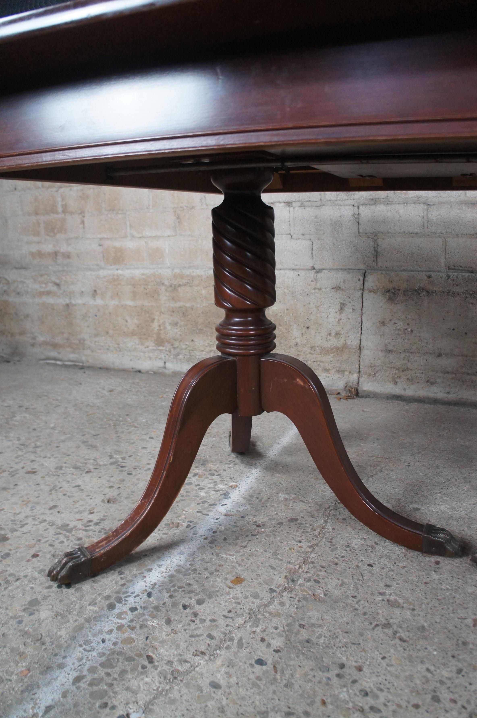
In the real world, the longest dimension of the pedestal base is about sixty-nine centimetres.
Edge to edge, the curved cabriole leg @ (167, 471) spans six centimetres.
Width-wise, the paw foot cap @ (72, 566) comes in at five centimetres.
